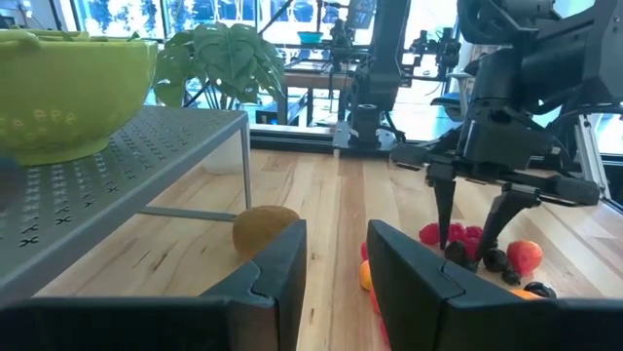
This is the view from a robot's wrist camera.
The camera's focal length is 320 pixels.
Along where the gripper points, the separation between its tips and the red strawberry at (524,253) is 18 centimeters.
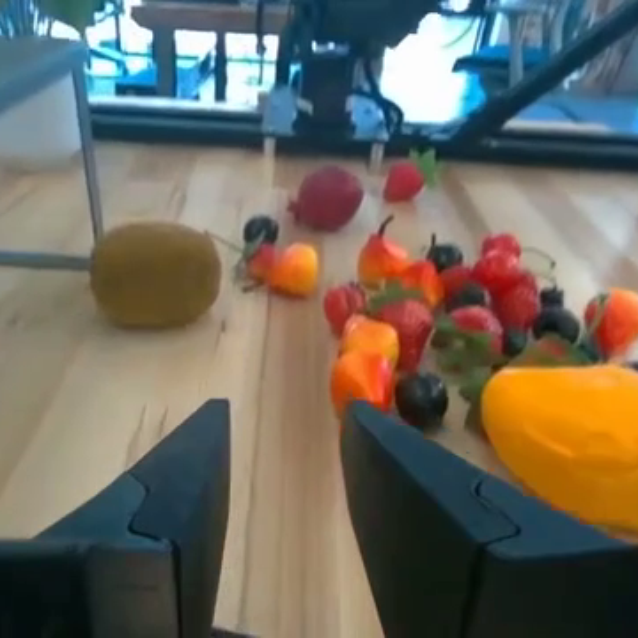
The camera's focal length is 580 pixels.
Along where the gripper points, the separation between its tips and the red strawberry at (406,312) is 18 centimeters.
